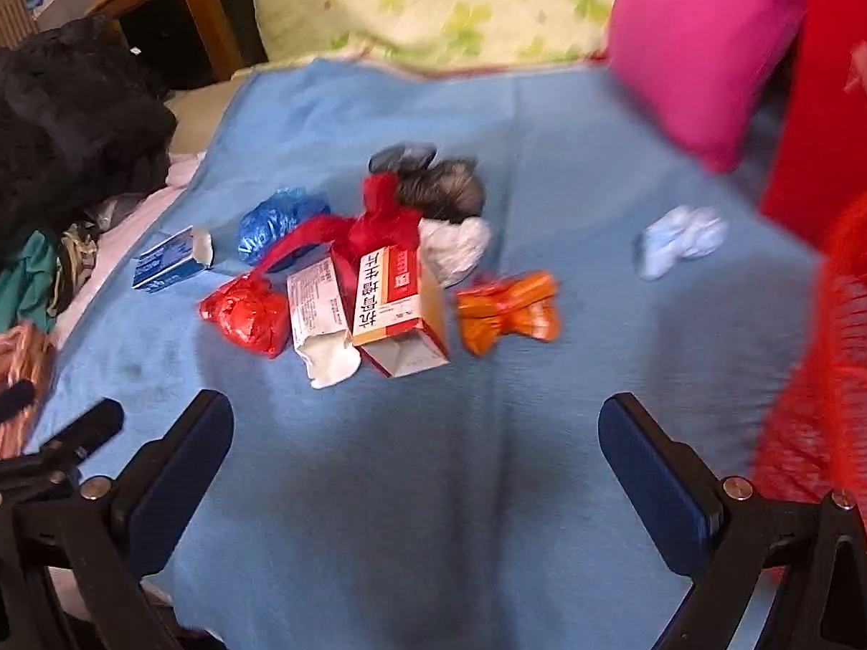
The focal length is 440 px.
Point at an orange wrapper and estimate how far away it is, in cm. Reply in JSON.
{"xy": [505, 312], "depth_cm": 28.2}
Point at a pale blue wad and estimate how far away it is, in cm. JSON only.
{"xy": [682, 238], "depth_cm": 28.3}
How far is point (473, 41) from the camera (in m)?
0.76
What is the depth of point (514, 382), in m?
0.26
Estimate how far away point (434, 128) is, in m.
0.56
